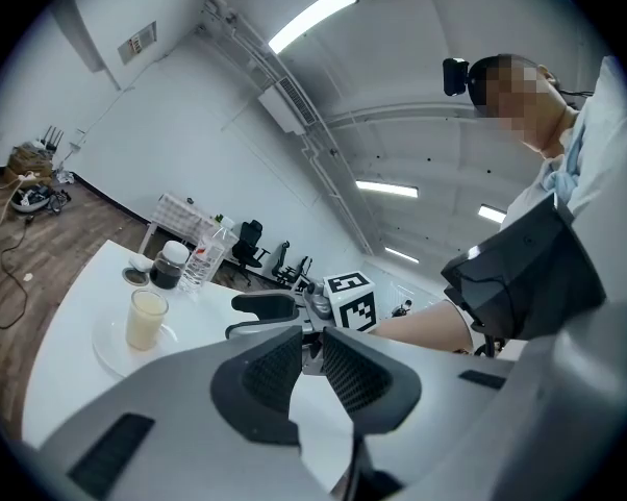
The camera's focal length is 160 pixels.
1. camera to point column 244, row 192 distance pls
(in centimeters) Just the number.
273.3
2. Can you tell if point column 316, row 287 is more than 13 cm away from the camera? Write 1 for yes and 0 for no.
1
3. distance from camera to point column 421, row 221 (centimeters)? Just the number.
385.9
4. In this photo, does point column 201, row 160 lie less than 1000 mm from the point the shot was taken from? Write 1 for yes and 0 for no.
0
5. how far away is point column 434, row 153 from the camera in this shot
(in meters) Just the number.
2.034
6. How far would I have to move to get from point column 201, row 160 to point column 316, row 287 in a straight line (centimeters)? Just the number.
296.2
